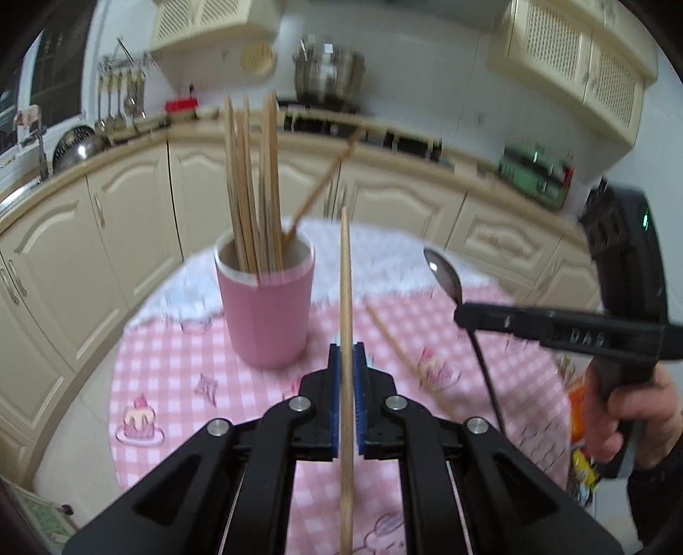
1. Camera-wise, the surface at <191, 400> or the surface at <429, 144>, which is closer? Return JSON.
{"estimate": "surface at <191, 400>"}
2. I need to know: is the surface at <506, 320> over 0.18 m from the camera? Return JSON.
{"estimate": false}
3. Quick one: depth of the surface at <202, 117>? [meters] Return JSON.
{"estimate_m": 1.165}
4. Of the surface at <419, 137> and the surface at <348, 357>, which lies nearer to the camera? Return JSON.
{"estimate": "surface at <348, 357>"}
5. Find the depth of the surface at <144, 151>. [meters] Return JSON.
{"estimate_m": 0.739}
